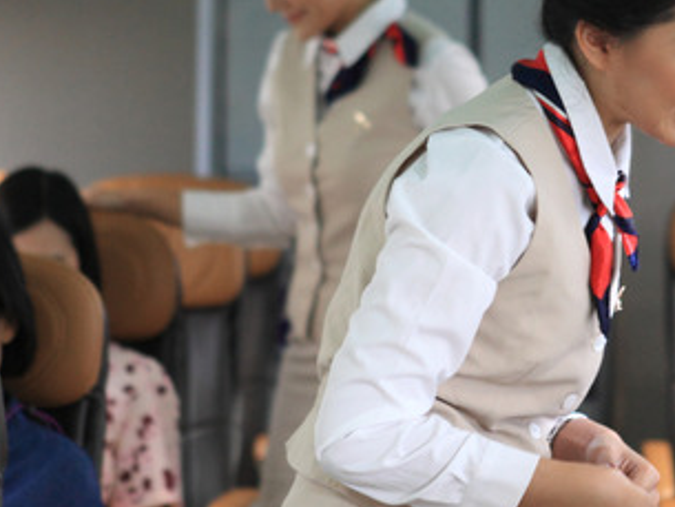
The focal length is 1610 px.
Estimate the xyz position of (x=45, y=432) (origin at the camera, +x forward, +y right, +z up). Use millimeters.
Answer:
(3076, -540, -332)

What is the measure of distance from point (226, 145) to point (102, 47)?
0.76 m

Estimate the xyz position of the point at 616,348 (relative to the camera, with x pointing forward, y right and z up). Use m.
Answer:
(7.58, 1.32, -0.45)

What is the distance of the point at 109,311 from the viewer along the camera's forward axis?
4.16 meters

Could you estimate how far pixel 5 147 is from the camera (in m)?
7.91

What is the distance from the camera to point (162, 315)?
13.7 ft

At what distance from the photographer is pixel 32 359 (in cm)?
322

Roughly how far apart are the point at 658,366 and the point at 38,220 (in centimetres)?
436

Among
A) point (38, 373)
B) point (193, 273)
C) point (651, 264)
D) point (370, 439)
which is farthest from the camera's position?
point (651, 264)

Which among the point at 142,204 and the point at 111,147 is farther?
the point at 111,147

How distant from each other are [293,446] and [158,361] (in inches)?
85.9

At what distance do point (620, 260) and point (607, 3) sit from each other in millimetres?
327

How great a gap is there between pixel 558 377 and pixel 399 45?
1.94 m

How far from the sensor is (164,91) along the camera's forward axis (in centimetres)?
779

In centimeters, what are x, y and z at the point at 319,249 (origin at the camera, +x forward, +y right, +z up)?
(389, -4, 1)

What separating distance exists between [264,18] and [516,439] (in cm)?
621

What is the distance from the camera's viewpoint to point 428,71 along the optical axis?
12.2ft

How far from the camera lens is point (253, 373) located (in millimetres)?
5636

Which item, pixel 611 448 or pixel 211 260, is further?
pixel 211 260

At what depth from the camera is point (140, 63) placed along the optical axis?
7.79 meters

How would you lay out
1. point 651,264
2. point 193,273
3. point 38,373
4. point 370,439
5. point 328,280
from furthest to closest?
point 651,264, point 193,273, point 328,280, point 38,373, point 370,439

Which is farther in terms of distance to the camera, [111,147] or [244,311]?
[111,147]

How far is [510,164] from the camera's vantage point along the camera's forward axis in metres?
1.76
